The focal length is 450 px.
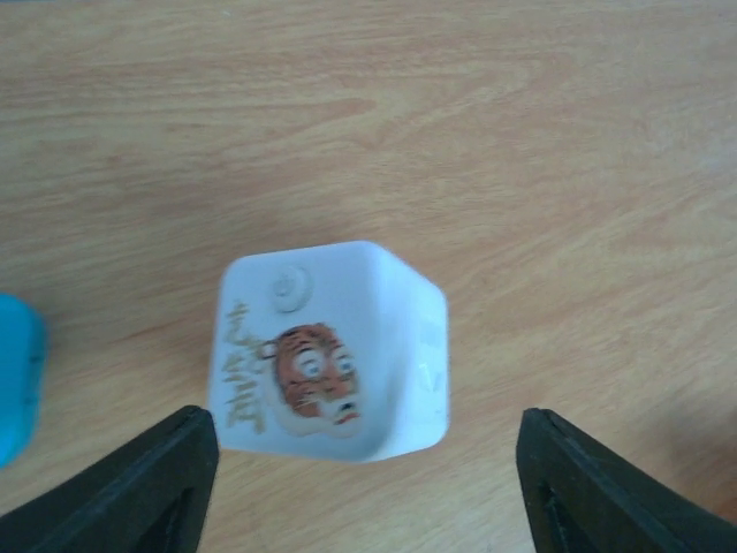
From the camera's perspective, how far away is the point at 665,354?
243mm

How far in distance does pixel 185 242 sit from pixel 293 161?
58 mm

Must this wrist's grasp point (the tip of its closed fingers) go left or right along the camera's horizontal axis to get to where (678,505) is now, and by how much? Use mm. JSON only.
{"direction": "right", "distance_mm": 41}

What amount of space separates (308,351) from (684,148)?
0.302m

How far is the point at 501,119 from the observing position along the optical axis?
245mm

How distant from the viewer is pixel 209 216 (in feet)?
0.596

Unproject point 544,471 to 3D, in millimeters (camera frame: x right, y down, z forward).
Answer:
(32, 36, 80)

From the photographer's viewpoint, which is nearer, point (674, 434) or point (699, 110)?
point (674, 434)

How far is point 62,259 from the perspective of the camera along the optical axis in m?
0.161

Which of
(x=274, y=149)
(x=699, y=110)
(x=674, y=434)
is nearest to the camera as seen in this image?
(x=274, y=149)

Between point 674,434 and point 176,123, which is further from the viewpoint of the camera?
point 674,434

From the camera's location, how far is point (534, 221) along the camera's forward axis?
0.235 meters

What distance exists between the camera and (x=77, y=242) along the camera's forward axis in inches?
6.46

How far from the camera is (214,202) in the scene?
0.184 metres

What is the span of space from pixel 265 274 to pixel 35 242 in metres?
0.098

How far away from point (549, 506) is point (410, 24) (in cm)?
23.8

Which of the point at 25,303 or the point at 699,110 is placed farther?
the point at 699,110

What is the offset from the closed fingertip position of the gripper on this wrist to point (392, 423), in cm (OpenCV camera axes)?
(0.6, 0.2, 1.2)

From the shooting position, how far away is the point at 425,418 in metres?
0.122

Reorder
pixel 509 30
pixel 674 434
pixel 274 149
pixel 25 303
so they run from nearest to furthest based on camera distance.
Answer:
pixel 25 303
pixel 274 149
pixel 674 434
pixel 509 30

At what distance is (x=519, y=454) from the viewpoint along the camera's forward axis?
0.093 metres

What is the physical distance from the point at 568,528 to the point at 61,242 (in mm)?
178

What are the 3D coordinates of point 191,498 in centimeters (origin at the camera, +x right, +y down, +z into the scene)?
(-3.2, 4.2, 8.3)

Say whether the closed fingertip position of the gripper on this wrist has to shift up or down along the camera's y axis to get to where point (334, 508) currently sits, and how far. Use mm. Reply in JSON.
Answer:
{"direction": "down", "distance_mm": 56}

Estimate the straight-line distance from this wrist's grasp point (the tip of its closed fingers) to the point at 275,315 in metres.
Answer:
0.042

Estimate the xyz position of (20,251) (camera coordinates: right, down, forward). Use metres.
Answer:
(-0.122, -0.008, 0.158)

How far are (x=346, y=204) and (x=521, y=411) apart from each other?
12.4cm
